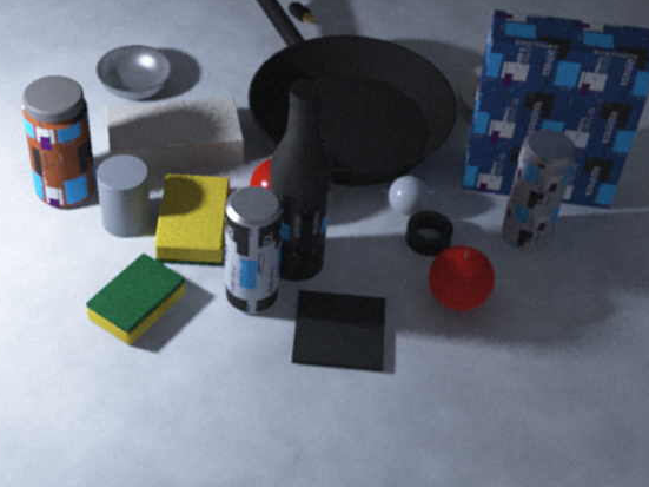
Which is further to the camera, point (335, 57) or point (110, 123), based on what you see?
point (335, 57)

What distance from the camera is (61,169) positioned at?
1.20 m

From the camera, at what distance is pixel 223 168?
1.31m

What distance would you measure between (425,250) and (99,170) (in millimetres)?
350

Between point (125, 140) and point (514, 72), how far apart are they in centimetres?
42.5

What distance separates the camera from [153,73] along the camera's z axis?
140.4cm

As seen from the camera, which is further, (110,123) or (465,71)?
(465,71)

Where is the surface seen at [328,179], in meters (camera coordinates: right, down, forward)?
(0.003, -0.061, 1.115)

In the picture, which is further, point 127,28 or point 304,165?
point 127,28

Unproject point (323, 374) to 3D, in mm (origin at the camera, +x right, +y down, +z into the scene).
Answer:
(-1, 126, 1124)

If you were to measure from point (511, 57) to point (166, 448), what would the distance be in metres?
0.51

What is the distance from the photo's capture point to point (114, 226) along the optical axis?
1216 millimetres

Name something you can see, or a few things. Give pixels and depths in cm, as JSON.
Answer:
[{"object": "can", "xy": [537, 190], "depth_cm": 118.0}, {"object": "box", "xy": [561, 96], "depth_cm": 119.6}, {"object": "cylinder", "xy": [124, 196], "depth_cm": 118.1}, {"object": "sponge", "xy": [136, 298], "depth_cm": 114.0}]

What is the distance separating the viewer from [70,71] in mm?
1407

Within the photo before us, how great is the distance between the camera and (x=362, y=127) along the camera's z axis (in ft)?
4.47

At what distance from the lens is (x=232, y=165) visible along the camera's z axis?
51.68 inches

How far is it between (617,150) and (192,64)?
20.59 inches

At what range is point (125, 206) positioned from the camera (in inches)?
46.96
